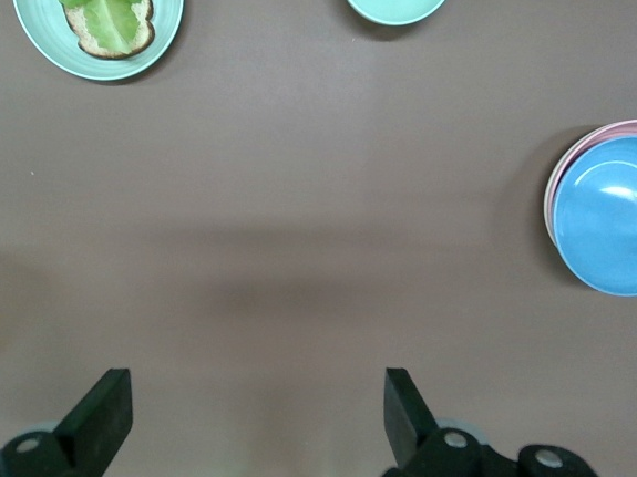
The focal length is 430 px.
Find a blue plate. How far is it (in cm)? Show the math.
Pixel: (604, 228)
Edge pixels: (594, 146), (594, 288)
Span in pixels = 288 - 146 = 142 px
Physical span ~ 18.0 cm
Distance = focal length * physical span / span in pixels = 430 * 18.0 / 142 = 54.5 cm
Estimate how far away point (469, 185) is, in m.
0.555
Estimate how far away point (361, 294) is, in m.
0.582
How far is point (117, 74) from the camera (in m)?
0.517
